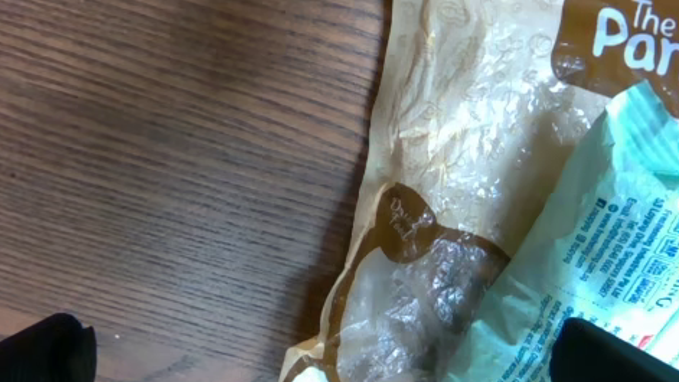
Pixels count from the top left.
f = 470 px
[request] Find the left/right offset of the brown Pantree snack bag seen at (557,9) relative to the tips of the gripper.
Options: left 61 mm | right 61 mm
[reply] right 61 mm
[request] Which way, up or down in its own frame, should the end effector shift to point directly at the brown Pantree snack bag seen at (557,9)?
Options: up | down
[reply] up
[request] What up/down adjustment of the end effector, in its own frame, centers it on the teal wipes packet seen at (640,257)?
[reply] Up 16 mm.
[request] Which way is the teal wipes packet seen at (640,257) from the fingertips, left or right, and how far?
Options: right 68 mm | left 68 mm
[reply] right 68 mm
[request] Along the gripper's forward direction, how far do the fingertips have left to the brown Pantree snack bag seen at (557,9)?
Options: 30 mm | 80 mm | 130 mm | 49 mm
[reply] 49 mm
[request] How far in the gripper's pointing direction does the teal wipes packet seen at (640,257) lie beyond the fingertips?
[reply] 7 mm.
